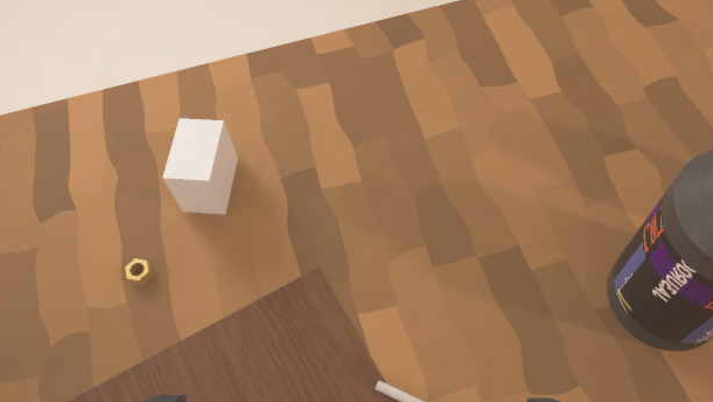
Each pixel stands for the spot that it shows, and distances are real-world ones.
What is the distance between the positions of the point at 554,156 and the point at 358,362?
180 millimetres

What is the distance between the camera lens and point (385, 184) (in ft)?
1.350

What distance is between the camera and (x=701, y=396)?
339 millimetres

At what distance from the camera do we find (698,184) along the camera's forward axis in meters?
0.273

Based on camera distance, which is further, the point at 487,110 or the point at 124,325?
the point at 487,110

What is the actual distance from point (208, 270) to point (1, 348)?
12.2 centimetres

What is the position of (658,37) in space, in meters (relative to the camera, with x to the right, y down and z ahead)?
(0.212, -0.114, 0.458)

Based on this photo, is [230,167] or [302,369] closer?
[302,369]

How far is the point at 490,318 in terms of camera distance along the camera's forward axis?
36.6cm

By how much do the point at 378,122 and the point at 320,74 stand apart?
5.8cm

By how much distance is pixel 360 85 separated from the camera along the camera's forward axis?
45.1 cm

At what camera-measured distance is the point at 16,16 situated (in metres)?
1.671

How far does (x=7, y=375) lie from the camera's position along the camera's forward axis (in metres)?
0.365

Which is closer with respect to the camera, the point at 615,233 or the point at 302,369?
the point at 302,369

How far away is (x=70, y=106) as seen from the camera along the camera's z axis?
45.5 cm

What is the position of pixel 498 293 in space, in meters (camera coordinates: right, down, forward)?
(0.081, 0.053, 0.372)

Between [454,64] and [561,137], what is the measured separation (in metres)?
0.090
